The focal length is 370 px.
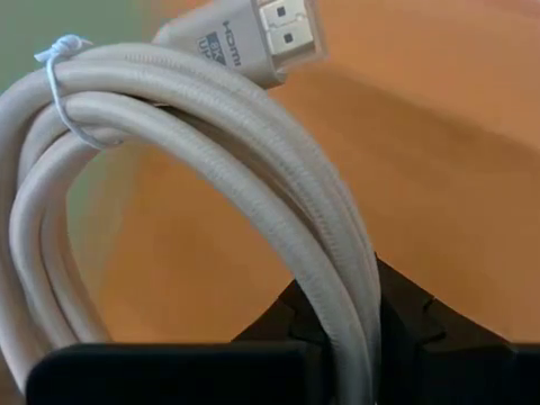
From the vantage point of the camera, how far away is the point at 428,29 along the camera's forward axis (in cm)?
11.2

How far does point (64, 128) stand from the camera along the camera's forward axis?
0.083 m

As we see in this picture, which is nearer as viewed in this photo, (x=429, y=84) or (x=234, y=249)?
(x=429, y=84)

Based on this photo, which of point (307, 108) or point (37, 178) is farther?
point (307, 108)

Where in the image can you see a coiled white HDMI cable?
(170, 169)

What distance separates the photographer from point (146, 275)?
0.162 m

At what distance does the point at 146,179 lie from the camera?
0.158 metres

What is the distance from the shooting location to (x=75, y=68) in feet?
0.249

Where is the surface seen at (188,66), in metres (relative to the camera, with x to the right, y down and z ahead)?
(-0.015, -0.026, 0.070)

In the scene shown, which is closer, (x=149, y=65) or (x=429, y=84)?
(x=149, y=65)

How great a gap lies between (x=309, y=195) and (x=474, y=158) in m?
0.073

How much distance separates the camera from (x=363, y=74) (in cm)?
12.1

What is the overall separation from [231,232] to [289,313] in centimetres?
8.0

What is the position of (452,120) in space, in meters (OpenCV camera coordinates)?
(0.059, -0.026, 0.111)

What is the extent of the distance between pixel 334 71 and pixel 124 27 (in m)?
0.096

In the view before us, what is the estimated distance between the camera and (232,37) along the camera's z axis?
0.078m

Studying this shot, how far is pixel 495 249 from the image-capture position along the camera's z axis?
0.360 ft

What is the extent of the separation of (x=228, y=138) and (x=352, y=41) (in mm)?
75
